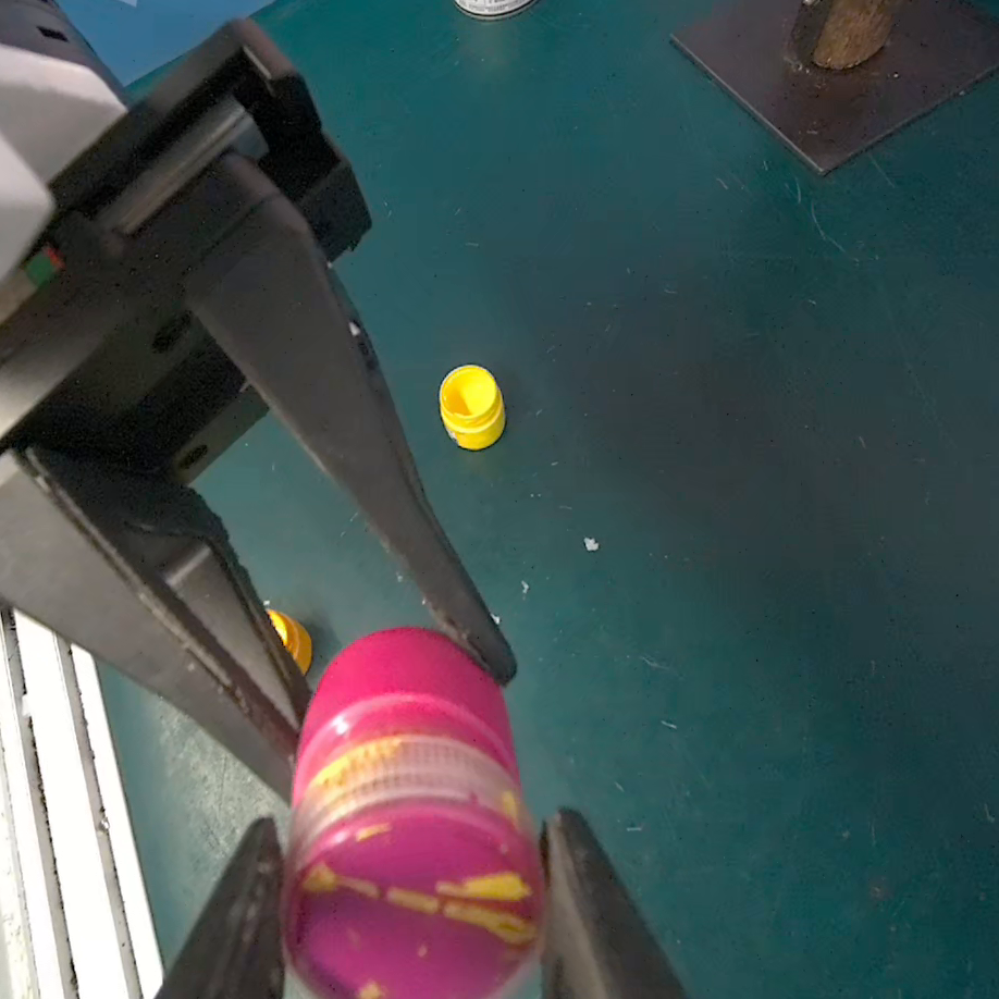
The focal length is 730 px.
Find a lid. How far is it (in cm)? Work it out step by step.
Pixel: (417, 903)
Opposite edges: (287, 880), (542, 880)
Span in the image = 542 - 287 = 255 px
Real span ~ 2.9 cm
Distance from the camera = focal length * real span / span in the image = 730 * 2.9 / 255 = 8.3 cm
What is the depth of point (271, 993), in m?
0.082
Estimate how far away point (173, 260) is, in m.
0.112
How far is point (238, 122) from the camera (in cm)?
11.5
